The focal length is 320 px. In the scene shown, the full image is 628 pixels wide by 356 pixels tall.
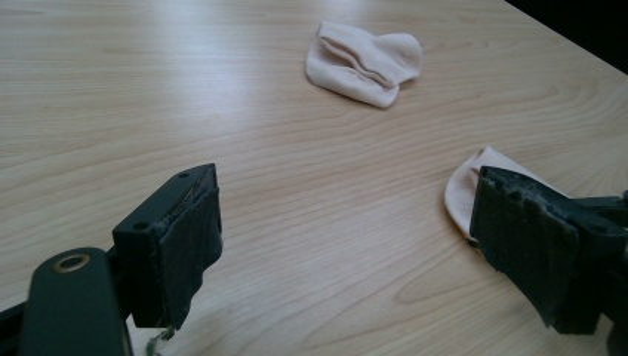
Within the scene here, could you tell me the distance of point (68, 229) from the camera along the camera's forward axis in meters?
0.138

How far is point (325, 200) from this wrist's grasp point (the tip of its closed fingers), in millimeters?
70

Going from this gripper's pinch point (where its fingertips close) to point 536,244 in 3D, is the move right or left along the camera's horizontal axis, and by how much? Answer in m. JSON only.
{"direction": "right", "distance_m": 0.039}

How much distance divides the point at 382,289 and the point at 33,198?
0.165m

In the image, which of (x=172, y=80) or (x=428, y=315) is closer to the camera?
(x=428, y=315)

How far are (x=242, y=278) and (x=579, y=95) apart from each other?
435 millimetres

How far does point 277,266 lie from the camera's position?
149 millimetres

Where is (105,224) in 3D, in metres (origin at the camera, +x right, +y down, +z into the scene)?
(-0.093, 0.021, 0.143)

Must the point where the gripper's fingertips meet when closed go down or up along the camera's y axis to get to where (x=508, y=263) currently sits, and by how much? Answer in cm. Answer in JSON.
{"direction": "down", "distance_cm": 1.9}

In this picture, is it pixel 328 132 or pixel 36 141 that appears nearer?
pixel 36 141

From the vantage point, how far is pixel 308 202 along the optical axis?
178mm

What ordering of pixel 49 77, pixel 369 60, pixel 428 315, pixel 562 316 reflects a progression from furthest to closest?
pixel 369 60 → pixel 49 77 → pixel 428 315 → pixel 562 316

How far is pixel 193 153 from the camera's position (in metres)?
0.181

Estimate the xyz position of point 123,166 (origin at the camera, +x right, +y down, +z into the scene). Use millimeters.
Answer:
(-98, -6, 164)

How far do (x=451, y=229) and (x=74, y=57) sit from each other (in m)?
0.263

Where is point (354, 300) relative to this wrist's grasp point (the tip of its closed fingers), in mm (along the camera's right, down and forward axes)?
(9, 54, 35)

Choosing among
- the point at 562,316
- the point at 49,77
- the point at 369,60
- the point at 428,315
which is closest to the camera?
the point at 562,316

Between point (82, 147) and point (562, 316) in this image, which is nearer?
point (562, 316)

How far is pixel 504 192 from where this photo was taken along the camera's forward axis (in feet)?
0.265

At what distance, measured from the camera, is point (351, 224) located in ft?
0.572

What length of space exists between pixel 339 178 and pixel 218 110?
9.1 centimetres

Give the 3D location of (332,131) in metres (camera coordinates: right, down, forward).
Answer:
(0.013, -0.032, 0.222)

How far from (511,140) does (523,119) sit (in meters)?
0.048

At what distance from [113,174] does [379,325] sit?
147 millimetres

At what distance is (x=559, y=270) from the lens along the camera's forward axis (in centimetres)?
6.4

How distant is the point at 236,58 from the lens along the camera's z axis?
0.253m

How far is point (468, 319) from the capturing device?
154mm
